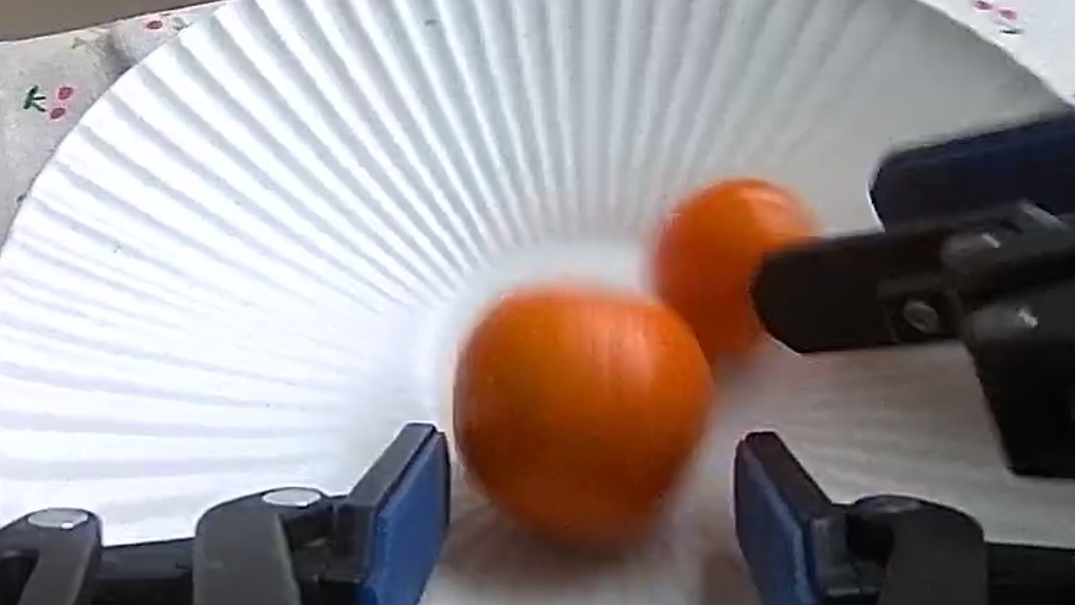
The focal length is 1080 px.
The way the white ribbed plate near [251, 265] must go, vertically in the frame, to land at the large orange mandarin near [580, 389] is down.
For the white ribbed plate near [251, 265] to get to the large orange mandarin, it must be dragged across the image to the right.
